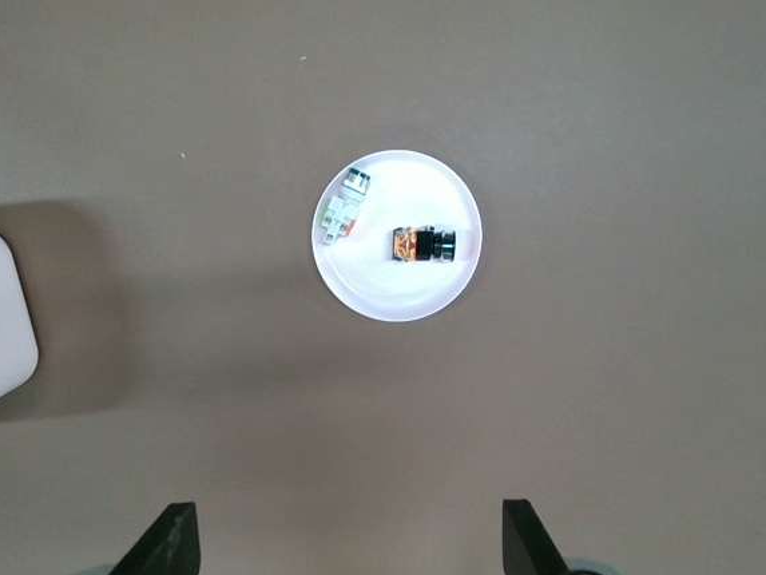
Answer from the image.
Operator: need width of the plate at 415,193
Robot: Somewhere near 185mm.
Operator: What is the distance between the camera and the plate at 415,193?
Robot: Close to 561mm.
